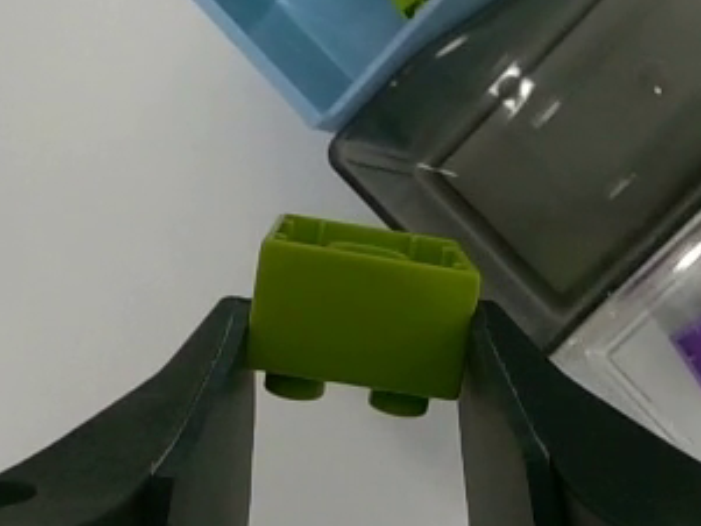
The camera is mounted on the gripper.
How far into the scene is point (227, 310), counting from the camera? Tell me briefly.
14.1 cm, roughly.
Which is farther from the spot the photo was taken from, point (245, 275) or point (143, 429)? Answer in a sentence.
Point (245, 275) is further.
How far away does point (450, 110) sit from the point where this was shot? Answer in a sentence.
Point (450, 110) sits about 29.0 cm away.
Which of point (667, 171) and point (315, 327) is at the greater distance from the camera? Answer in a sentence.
It's point (667, 171).
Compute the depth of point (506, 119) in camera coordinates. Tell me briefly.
About 29.3 cm from the camera.
